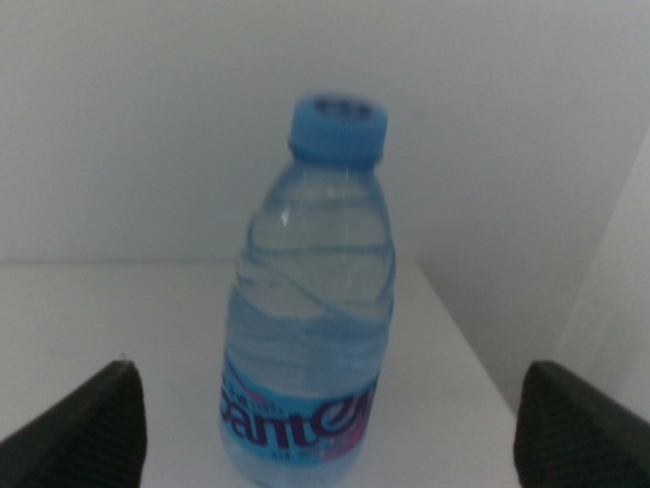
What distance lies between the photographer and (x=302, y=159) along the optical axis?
0.179 metres

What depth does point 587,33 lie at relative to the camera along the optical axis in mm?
368

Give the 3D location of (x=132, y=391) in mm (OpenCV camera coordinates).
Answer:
(-34, 26, 108)

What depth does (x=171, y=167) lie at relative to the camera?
358 mm

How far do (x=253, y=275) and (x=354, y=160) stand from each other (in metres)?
0.057

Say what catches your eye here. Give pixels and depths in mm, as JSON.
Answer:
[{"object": "bottle", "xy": [312, 312], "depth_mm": 200}]

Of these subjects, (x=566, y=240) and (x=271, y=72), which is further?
(x=566, y=240)

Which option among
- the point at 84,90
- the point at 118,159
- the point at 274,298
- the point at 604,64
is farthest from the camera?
the point at 604,64

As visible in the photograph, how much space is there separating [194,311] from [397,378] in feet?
0.398

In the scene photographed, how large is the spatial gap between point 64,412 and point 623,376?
422mm

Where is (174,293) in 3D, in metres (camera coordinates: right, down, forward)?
(-0.090, 0.030, 0.363)

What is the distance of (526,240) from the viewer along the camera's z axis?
1.446 ft

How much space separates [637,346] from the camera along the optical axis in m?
0.418

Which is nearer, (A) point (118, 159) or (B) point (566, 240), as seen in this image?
(A) point (118, 159)

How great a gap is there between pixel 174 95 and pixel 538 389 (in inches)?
10.96

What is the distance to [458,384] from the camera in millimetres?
335

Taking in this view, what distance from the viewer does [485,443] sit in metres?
0.300

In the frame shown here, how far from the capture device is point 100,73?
322 millimetres
